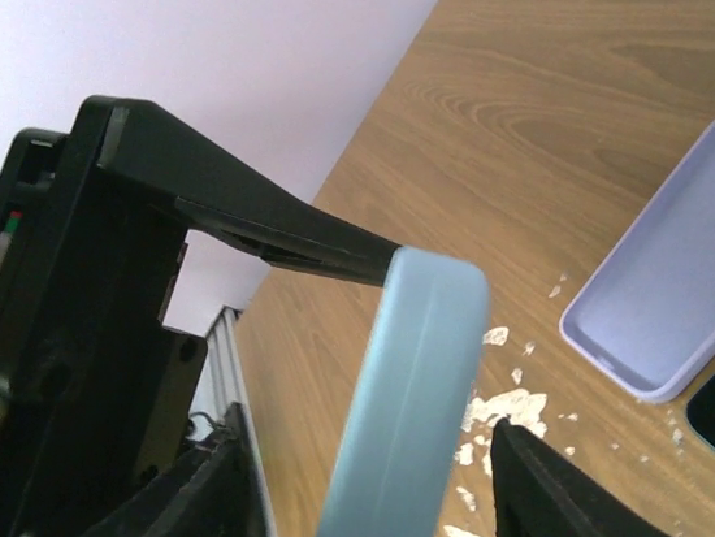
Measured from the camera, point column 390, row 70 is 72 cm away.
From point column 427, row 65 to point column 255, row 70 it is 23 cm.
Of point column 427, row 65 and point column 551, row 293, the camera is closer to point column 551, row 293.
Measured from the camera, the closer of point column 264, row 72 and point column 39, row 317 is point column 39, row 317.
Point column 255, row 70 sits 67 cm from the camera.
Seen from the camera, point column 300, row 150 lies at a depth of 73 cm.
